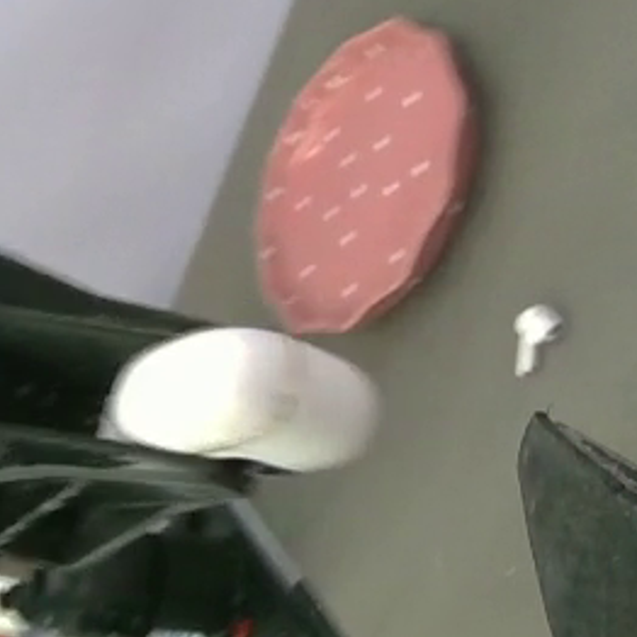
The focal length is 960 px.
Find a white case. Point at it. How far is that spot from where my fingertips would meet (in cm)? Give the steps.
Where the fingertips would meet: at (238, 441), depth: about 14.9 cm
White case: at (244, 395), depth: about 18.3 cm
Forward = object depth - fingertip depth = 18.3 - 14.9 = 3.4 cm
Right of the fingertips: about 0.0 cm
Down from the fingertips: about -0.4 cm
Distance = sqrt(forward^2 + right^2 + down^2) = sqrt(3.4^2 + 0.0^2 + (-0.4)^2) = 3.4 cm
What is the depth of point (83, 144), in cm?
77.6
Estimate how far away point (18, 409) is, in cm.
25.6
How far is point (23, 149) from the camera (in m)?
0.758
